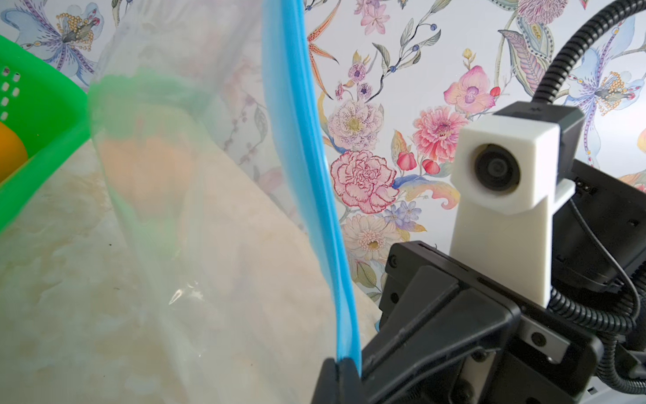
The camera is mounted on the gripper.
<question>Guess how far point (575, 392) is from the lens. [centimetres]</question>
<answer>Roughly 11.1 cm</answer>
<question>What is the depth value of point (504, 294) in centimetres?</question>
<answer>Roughly 13.7 cm</answer>
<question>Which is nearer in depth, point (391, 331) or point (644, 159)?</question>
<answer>Point (391, 331)</answer>
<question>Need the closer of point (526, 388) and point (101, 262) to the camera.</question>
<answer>Point (526, 388)</answer>
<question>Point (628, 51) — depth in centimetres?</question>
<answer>Roughly 52.5 cm</answer>
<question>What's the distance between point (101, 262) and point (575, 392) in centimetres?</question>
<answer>Roughly 36.5 cm</answer>
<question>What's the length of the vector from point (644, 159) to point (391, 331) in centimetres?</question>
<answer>Roughly 74.3 cm</answer>
